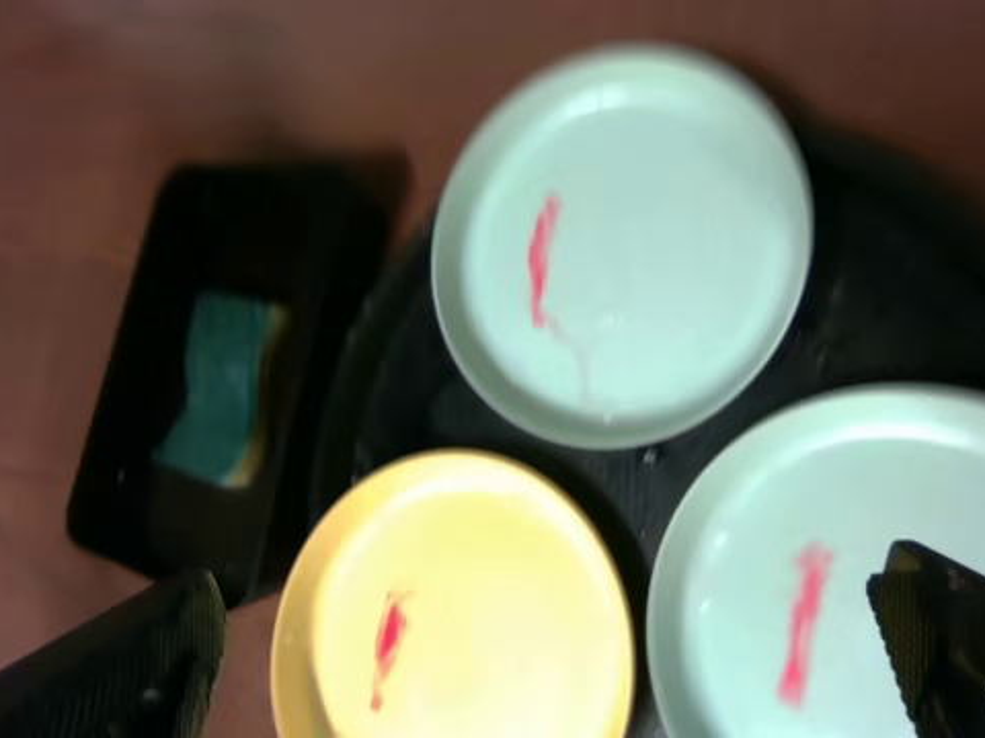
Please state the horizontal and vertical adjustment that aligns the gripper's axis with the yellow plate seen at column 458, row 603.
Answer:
3.8 cm left; 17.5 cm down
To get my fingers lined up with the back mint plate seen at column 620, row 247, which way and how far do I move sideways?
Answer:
4.2 cm right
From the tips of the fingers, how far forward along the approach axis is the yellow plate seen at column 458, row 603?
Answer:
~18.1 cm
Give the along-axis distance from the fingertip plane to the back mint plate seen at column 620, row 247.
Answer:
~25.0 cm
